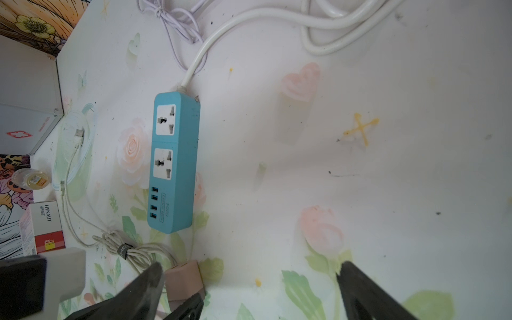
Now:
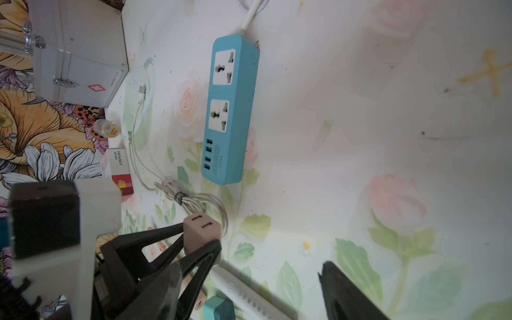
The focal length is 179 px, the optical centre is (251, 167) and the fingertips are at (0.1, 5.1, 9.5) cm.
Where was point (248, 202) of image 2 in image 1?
[200, 246]
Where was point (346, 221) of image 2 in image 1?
[287, 252]
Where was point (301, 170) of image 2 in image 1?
[245, 209]
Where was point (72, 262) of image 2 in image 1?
out of view
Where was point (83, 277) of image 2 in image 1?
out of view
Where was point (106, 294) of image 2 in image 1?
out of view
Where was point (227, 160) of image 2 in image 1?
[173, 208]
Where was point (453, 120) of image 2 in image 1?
[345, 162]
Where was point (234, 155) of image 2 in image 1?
[181, 201]
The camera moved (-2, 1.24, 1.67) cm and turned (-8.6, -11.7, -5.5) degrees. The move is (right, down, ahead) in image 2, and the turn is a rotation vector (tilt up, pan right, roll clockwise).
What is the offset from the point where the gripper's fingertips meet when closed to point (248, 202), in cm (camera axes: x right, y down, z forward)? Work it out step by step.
In image 1: (200, 246)
Lens distortion: small
Without the rotation = (200, 246) rotated by (8.6, 11.7, 5.5) degrees = (234, 210)
Parallax in x = 234 - 248 = -14 px
Pixels from centre = 234 - 251 = -17 px
Depth = (focal length * move right - pixels from centre * move ahead) / parallax = (179 * (-2) - (-17) * 1.67) / (-14) = (-358 - (-28.39)) / (-14) = -329.61 / (-14) = 23.5 cm
Right of the camera: about -0.4 cm
Down from the camera: about 4.3 cm
Offset = (right, down, depth) - fingertips = (-0.4, 4.3, 23.5) - (0.1, 5.1, 9.5) = (-0.5, -0.8, 14.0) cm
Between the fingers? no
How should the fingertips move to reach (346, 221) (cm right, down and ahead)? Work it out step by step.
In image 1: (287, 252)
Lens distortion: small
Without the rotation = (287, 252) rotated by (8.6, 11.7, 5.5) degrees = (316, 230)
Parallax in x = 316 - 346 = -30 px
Pixels from centre = 316 - 251 = 65 px
Depth = (focal length * move right - pixels from centre * move ahead) / parallax = (179 * (-2) - 65 * 1.67) / (-30) = (-358 - 108.55) / (-30) = -466.55 / (-30) = 15.6 cm
Right of the camera: about 8.3 cm
Down from the camera: about 4.4 cm
Offset = (right, down, depth) - fingertips = (8.3, 4.4, 15.6) - (0.1, 5.1, 9.5) = (8.2, -0.7, 6.1) cm
Between the fingers? no
